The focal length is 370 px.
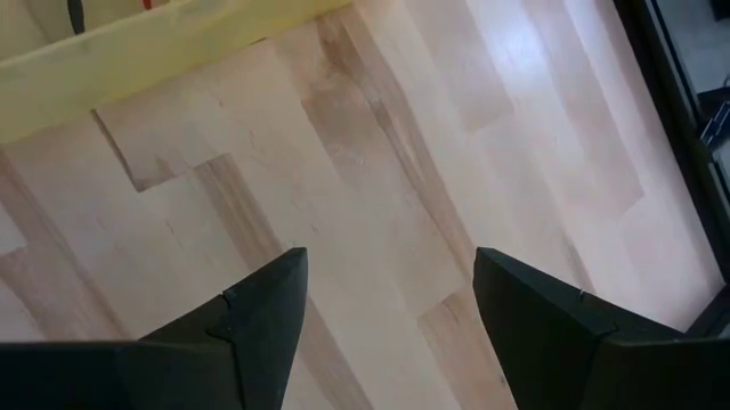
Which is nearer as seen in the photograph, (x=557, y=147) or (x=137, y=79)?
(x=137, y=79)

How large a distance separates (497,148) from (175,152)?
0.187 metres

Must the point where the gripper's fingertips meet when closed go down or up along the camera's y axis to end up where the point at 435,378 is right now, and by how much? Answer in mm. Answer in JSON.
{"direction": "down", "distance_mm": 81}

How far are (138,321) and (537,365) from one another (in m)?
0.159

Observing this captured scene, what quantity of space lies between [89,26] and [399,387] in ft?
0.754

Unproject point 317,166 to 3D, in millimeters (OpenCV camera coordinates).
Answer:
(-24, -20, 194)

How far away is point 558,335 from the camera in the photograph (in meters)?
0.069

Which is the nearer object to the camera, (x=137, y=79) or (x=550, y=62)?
(x=137, y=79)

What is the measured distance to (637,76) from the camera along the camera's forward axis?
29.5 centimetres

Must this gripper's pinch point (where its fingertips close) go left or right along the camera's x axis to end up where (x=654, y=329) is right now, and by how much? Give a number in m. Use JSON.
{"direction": "right", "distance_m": 0.038}

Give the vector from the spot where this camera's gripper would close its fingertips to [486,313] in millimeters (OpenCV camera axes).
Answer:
(22, 10, -11)

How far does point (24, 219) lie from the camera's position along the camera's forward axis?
0.485 feet

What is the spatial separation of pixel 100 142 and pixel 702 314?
0.435 meters

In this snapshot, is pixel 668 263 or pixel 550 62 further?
pixel 668 263

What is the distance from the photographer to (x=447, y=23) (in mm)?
231

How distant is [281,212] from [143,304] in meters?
0.073

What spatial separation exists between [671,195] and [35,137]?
0.416m

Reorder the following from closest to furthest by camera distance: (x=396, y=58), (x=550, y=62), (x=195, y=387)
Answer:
(x=195, y=387)
(x=396, y=58)
(x=550, y=62)

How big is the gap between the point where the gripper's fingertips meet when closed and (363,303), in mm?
96

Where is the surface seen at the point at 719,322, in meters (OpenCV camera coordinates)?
(0.286, 0.095, 0.295)

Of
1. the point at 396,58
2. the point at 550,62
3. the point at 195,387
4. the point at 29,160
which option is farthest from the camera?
the point at 550,62

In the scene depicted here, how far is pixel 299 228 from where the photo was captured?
18.9 cm

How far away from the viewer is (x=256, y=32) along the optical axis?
0.564ft

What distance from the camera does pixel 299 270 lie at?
0.093 meters

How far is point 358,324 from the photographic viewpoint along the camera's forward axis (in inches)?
7.75

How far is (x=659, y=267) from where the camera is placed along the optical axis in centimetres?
29.0

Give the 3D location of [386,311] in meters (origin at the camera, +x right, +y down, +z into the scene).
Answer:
(0.012, 0.059, 0.203)
